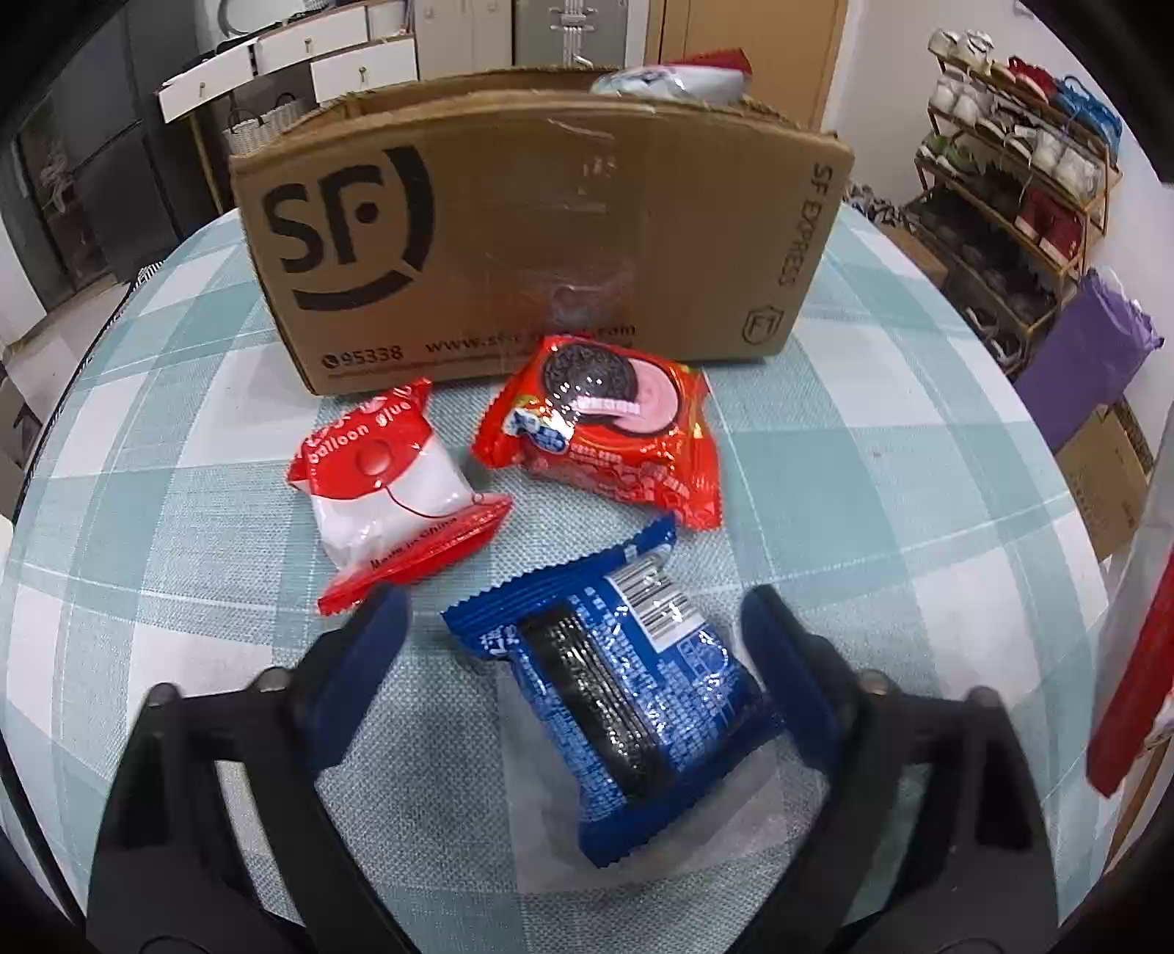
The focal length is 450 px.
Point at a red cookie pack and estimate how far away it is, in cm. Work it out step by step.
Position in the image: (610, 434)
Edge pixels: (501, 390), (719, 456)
Apparent size = sqrt((719 - 501)^2 + (456 - 390)^2) = 228 px
Actual size ≈ 8.7 cm
Depth = focal length * actual size / apparent size = 450 * 8.7 / 228 = 17.2 cm
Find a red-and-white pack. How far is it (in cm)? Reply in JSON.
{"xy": [389, 485], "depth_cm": 14.4}
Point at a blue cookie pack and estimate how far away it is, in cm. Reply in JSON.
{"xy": [624, 698], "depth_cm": 10.5}
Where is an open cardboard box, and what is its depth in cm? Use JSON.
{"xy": [551, 221], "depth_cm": 14.0}
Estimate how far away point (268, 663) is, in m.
0.129
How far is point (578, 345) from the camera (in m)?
0.170
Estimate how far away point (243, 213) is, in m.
0.107
